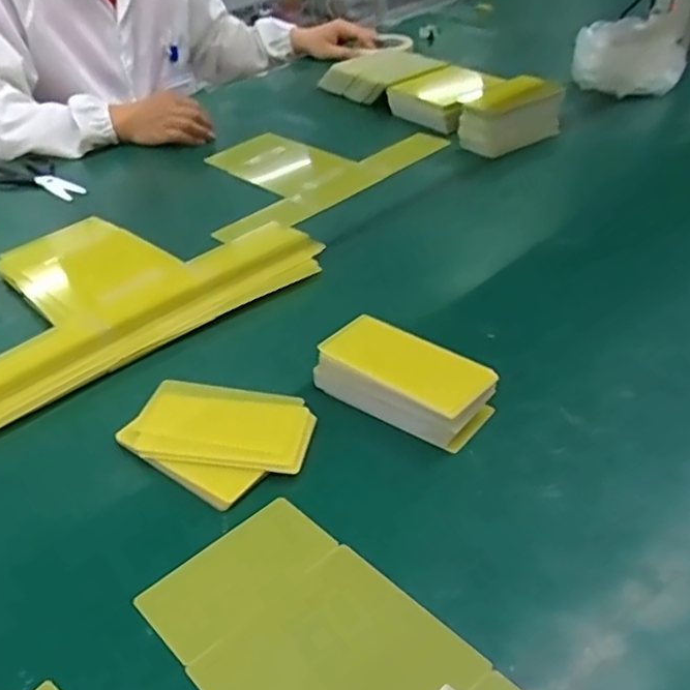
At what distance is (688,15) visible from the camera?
4.050ft

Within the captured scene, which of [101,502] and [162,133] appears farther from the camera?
[162,133]

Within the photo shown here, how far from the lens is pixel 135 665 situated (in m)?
0.376

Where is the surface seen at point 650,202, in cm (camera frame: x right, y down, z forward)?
(51.3, -22.8, 118.1)

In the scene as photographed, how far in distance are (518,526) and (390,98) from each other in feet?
2.860

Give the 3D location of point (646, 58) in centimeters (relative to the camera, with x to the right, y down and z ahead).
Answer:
(48.0, -44.6, 116.5)

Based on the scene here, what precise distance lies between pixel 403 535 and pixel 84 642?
0.767 feet

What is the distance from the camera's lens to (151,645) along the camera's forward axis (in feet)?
1.272

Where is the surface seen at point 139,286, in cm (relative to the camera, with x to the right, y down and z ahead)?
(-23.2, -6.1, 72.2)

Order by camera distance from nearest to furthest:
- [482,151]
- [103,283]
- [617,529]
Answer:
[617,529] < [103,283] < [482,151]

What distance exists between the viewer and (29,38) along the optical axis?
110.5 cm

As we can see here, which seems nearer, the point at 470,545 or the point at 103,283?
the point at 470,545

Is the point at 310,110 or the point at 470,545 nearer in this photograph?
the point at 470,545

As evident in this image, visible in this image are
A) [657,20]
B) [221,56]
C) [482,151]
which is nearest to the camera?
[482,151]

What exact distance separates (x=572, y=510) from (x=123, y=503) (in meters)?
0.349

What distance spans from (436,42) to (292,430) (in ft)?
4.104

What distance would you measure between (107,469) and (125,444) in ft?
0.087

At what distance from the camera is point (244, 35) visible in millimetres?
1444

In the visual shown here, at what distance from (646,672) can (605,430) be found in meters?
0.207

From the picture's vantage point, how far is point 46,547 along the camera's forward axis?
462 millimetres

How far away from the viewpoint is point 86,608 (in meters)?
0.412

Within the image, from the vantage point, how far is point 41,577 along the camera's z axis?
1.436 feet

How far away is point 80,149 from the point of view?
107.5cm
